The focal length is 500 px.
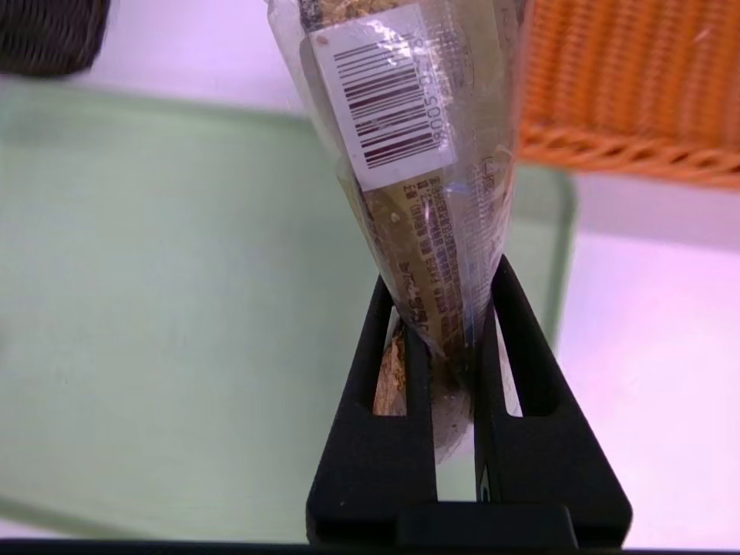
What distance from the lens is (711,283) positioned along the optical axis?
0.866 ft

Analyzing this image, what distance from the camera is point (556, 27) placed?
27.5cm

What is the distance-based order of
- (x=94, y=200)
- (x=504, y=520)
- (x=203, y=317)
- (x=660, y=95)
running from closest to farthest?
1. (x=504, y=520)
2. (x=660, y=95)
3. (x=203, y=317)
4. (x=94, y=200)

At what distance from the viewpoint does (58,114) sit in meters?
0.342

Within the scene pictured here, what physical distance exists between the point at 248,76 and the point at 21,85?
0.159m

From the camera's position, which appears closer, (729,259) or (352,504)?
(352,504)

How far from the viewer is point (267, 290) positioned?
0.305m

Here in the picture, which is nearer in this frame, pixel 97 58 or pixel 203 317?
pixel 203 317

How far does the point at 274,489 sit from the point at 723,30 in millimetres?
356

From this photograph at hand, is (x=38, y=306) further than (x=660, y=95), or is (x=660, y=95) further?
(x=38, y=306)

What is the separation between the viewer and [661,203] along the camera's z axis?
0.896 feet

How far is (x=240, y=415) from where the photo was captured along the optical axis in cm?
29.9

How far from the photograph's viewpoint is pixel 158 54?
13.33 inches

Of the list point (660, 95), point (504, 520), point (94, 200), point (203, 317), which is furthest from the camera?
point (94, 200)

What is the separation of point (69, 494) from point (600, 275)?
1.123 feet

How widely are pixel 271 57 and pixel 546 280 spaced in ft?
0.726

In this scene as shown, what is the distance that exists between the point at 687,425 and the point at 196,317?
0.941 feet

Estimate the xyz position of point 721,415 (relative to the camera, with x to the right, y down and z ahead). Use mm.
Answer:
(188, 74, 255)

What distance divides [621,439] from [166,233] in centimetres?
29.4

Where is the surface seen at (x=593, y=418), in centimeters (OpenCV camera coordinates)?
(12.3, 7.8, 26.7)

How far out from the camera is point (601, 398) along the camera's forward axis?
0.267m

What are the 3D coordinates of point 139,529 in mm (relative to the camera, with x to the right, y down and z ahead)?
(-137, 150, 301)

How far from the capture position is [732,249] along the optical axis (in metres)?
0.264
